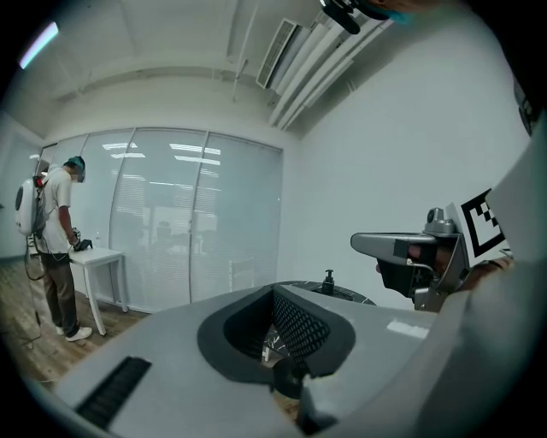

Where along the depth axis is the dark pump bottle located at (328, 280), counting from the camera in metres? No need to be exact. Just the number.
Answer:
0.7
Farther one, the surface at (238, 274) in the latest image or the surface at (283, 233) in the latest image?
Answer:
surface at (283, 233) in the latest image
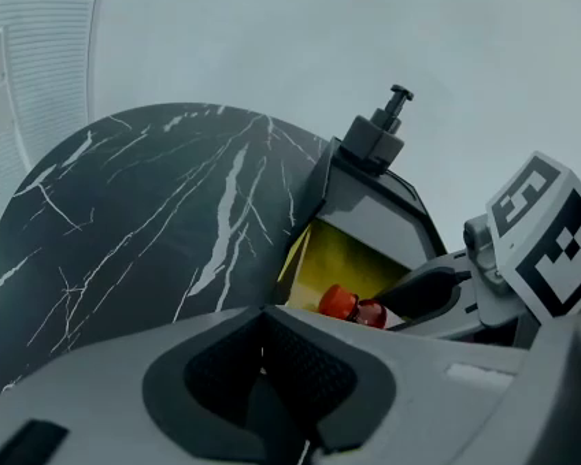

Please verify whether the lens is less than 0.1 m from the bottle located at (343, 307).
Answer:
No
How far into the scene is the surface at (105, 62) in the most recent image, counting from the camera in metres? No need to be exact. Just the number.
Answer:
0.5
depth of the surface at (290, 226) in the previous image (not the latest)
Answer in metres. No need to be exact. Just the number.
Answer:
1.8
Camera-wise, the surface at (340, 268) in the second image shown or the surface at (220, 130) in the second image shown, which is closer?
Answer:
surface at (340, 268) in the second image shown
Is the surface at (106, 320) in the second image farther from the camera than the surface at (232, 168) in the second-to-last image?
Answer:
No
